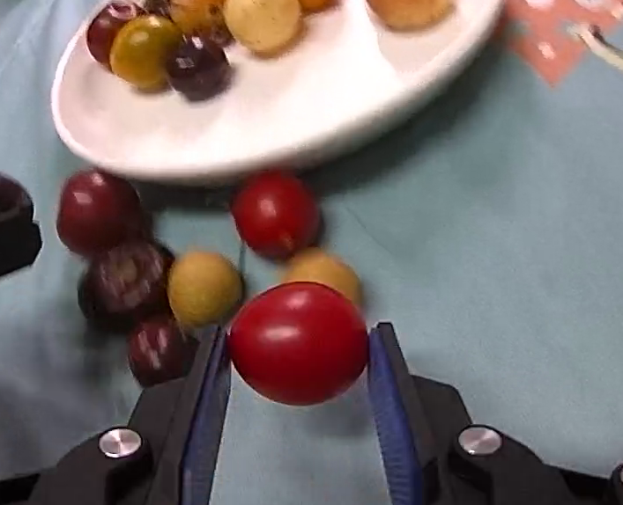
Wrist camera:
the depth at the red tomato @ x=299, y=344?
Answer:
11.6 cm
depth of the spot at x=548, y=400
Answer:
15.0 cm
I'm trying to figure out if the spot at x=395, y=15 or the spot at x=542, y=197 is closer to the camera. Which?
Answer:
the spot at x=542, y=197
What distance is there between the spot at x=165, y=309 and the red tomato @ x=299, y=344?
Answer:
9.9 cm
distance camera the spot at x=443, y=448
Answer:
8.3 cm
Give me the direct distance from the spot at x=542, y=197 to the spot at x=443, y=448.
Answer:
13.5 cm
